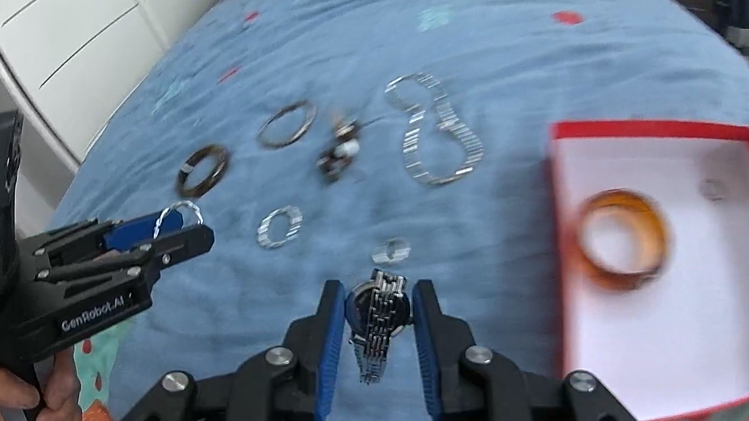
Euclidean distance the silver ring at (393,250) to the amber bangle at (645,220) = 0.19m
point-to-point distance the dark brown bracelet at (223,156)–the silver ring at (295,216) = 0.15m
